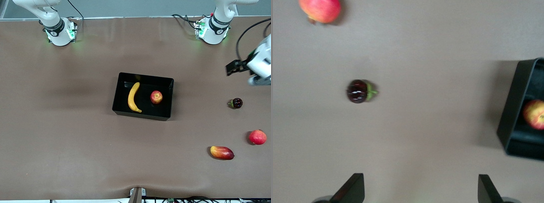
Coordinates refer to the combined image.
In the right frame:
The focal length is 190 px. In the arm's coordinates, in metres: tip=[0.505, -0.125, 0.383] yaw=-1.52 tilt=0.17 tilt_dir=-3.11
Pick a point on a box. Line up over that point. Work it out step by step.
Box: at (511, 114)
Spot straight below the gripper: (429, 98)
Gap right in the picture: about 0.207 m
Gap up in the picture: about -0.034 m
Picture right, in the arm's axes = (cos(yaw), sin(yaw)) = (cos(-1.52), sin(-1.52)) = (0.051, -0.999)
Picture up, in the arm's axes = (-sin(yaw), cos(yaw)) = (0.999, 0.051)
Move = gap right * picture right + gap up * picture up = 0.207 * (0.051, -0.999) + (-0.034) * (0.999, 0.051) = (-0.023, -0.209) m
Target = tip + move = (0.505, -0.125) + (-0.023, -0.209) = (0.482, -0.334) m
Distance to move = sqrt((-0.023)^2 + (-0.209)^2) = 0.210 m
Lined up already (within 0.02 m)? 0.210 >= 0.02, so no
